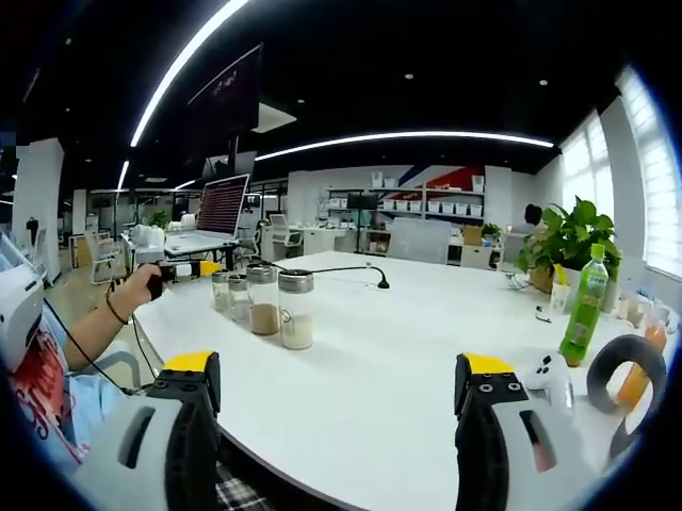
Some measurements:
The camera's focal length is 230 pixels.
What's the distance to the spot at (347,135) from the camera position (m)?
3.985
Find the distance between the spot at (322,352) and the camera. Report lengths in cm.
33.3
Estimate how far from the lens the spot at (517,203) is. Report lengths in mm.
3898
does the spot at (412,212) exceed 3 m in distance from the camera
yes
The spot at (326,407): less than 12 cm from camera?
no
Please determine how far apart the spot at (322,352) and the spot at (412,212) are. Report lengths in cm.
524.3
